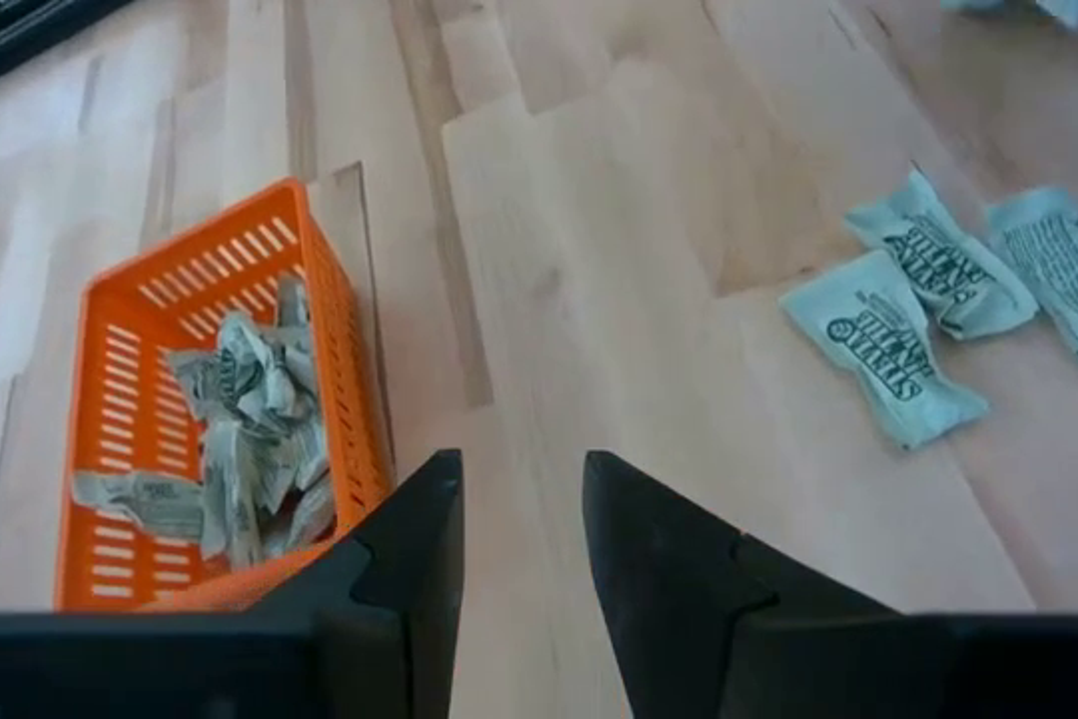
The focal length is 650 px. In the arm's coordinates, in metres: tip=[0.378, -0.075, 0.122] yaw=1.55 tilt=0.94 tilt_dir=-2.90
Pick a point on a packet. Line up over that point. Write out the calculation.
Packet: pixel (853, 308)
Spot straight below the gripper: (623, 605)
Error right in the picture ≈ 0.085 m
Error up in the picture ≈ 0.082 m
Picture right, in the arm's axes = (cos(yaw), sin(yaw)) = (cos(1.55), sin(1.55)) = (0.021, 1.000)
Picture up, in the arm's axes = (-sin(yaw), cos(yaw)) = (-1.000, 0.021)
Move = error right · picture right + error up · picture up = 0.085 · (0.021, 1.000) + 0.082 · (-1.000, 0.021) = (-0.080, 0.087) m
Target = tip + move = (0.378, -0.075) + (-0.080, 0.087) = (0.298, 0.012) m
Distance to move = √((-0.080)² + 0.087²) = 0.118 m
Already lined up (within 0.02 m)? 0.118 ≥ 0.02, so no
